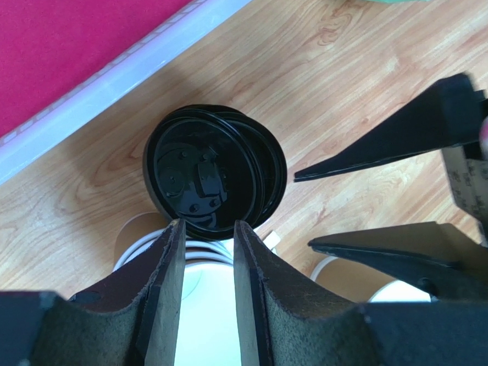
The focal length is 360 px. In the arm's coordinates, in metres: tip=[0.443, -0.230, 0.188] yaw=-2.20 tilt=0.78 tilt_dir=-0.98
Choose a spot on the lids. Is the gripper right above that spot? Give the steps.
Lids: at (211, 168)
Where the gripper would land: (167, 195)
Error right in the image ≈ 0.036 m
Error up in the image ≈ 0.014 m
Image right, in the arm's axes = (cos(yaw), sin(yaw)) = (cos(-2.20), sin(-2.20)) = (-0.589, -0.808)
Image up, in the arm's axes = (-sin(yaw), cos(yaw)) = (0.808, -0.589)
Move = error right × image right + error up × image up = 0.036 × (-0.589, -0.808) + 0.014 × (0.808, -0.589) = (-0.010, -0.037) m
Goal = tip + move = (0.443, -0.230) + (-0.010, -0.037) = (0.433, -0.267) m
Length of the move = √((-0.010)² + (-0.037)²) = 0.038 m
Lined up (within 0.02 m)? 0.038 ≥ 0.02, so no
